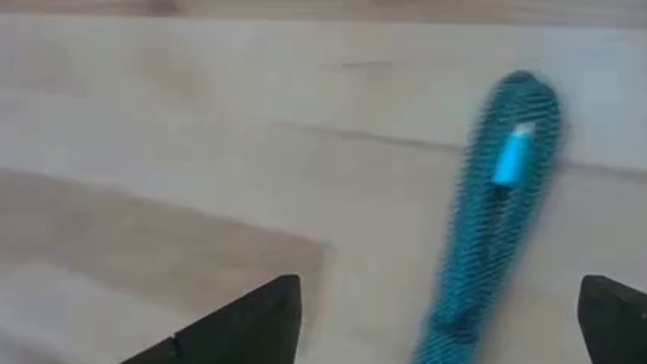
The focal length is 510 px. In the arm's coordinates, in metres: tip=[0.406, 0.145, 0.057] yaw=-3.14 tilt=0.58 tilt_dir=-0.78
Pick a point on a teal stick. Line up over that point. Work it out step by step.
Teal stick: pixel (473, 257)
Going straight down, the gripper lands at: (510, 269)
Gap right in the picture ≈ -0.012 m
Gap up in the picture ≈ 0.004 m
Picture right, in the arm's axes = (cos(yaw), sin(yaw)) = (cos(-3.14), sin(-3.14)) = (-1.000, -0.002)
Picture up, in the arm's axes = (-sin(yaw), cos(yaw)) = (0.002, -1.000)
Move = gap right × picture right + gap up × picture up = -0.012 × (-1.000, -0.002) + 0.004 × (0.002, -1.000) = (0.012, -0.004) m
Target = tip + move = (0.406, 0.145) + (0.012, -0.004) = (0.418, 0.141) m
Distance to move = √(0.012² + (-0.004)²) = 0.013 m
Lined up before the move (within 0.02 m)? 0.013 < 0.02, so yes
